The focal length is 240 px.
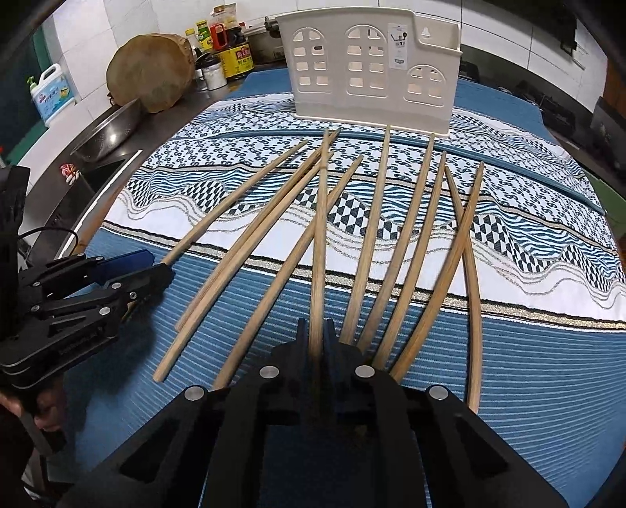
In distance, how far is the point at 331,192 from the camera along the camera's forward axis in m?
0.184

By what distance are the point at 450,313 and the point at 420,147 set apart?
17.4 centimetres

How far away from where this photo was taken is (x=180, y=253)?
174 mm

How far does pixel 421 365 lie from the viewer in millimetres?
111

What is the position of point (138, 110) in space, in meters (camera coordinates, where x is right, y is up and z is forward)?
(-0.512, 0.459, 0.455)

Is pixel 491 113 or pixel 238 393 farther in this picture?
pixel 491 113

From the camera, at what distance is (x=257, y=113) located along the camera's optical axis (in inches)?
11.53

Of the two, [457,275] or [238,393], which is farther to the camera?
[457,275]

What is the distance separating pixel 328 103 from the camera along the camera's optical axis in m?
0.233

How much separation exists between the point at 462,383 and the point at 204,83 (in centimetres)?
89.1

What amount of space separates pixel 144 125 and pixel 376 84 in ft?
2.271

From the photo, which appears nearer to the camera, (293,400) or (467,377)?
(293,400)

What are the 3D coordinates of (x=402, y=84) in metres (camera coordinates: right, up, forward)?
(0.092, 0.185, 0.180)

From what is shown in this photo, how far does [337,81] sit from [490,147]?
0.625 feet

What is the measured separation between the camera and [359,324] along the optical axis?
12.9 cm

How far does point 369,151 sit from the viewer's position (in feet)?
0.693

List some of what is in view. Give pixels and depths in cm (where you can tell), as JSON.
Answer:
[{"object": "stove", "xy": [548, 101]}, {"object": "holder", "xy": [371, 70], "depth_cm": 17.9}]

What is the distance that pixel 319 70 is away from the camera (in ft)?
0.651
